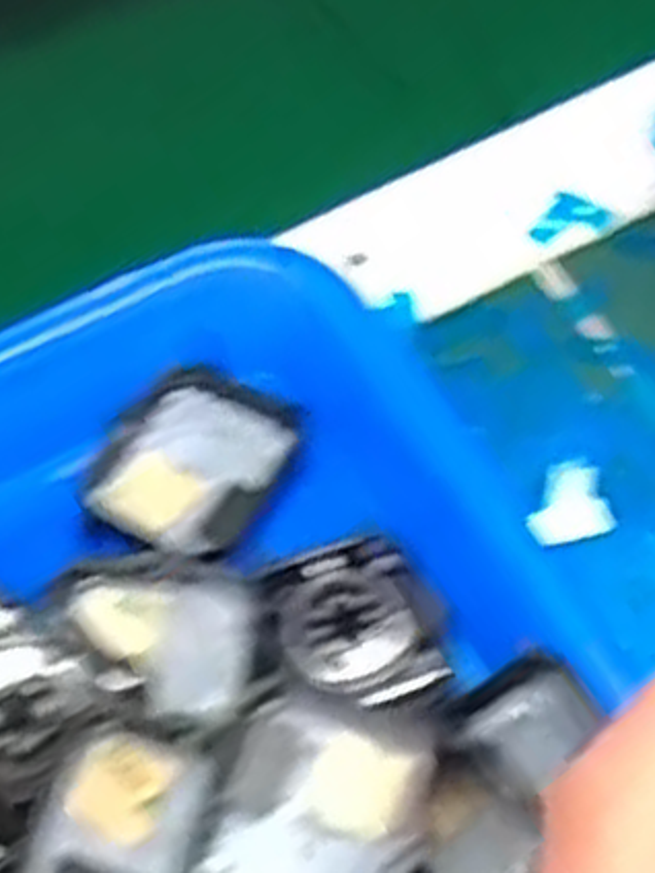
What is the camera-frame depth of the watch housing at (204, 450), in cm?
33.4
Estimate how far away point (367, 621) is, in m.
0.308
